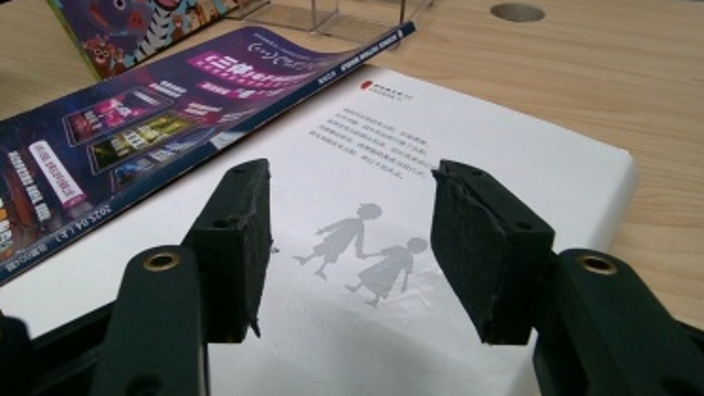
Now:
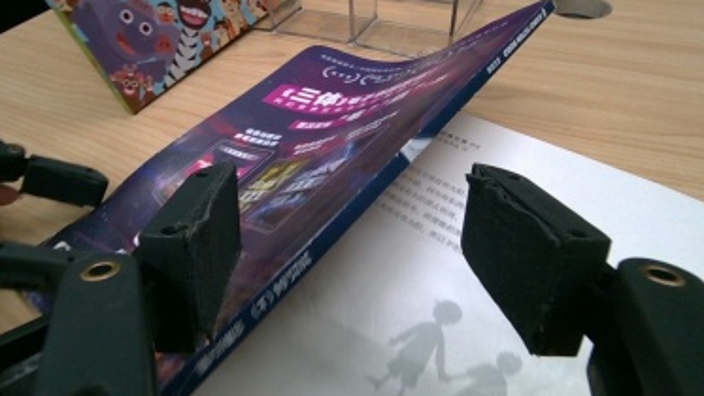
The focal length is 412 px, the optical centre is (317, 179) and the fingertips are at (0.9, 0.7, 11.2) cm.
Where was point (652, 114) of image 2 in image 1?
[568, 93]
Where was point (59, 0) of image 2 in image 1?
out of view
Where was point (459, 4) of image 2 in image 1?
[407, 6]
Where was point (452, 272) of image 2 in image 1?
[377, 184]
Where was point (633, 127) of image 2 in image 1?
[554, 102]
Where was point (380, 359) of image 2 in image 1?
[307, 244]
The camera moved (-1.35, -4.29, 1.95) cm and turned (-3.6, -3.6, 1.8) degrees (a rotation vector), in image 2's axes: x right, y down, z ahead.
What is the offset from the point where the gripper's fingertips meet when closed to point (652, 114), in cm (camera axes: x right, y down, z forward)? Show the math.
Same point in image 1: (568, 93)
Lens distortion: small
Without the rotation = (568, 93) rotated by (3.6, 3.6, -1.8) degrees = (606, 53)
Parallax in y = 53 - 114 = -61 px
Pixels from centre = 53 - 179 = -126 px
Depth = (focal length × move down - pixels from centre × move ahead) / parallax = (412 × (-4.29) - (-126) × 1.95) / (-61) = (-1767.48 - (-245.7)) / (-61) = -1521.78 / (-61) = 24.9 cm
Right of the camera ≈ 20.5 cm
Down from the camera ≈ -4.0 cm
From the fingertips = (right, down, depth) - fingertips = (20.5, -4.0, 24.9) - (0.9, 0.7, 11.2) = (19.6, -4.7, 13.7) cm
If I closed now, would that point be between the fingertips? no
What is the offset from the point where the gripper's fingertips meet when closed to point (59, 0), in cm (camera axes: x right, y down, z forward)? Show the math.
Same point in image 1: out of view, so can't triangulate
Estimated depth ≈ 25.9 cm
Right of the camera ≈ -16.4 cm
Down from the camera ≈ -11.4 cm
From the fingertips = (right, down, depth) - fingertips = (-16.4, -11.4, 25.9) - (0.9, 0.7, 11.2) = (-17.3, -12.1, 14.7) cm
If I closed now, would that point be between the fingertips? no
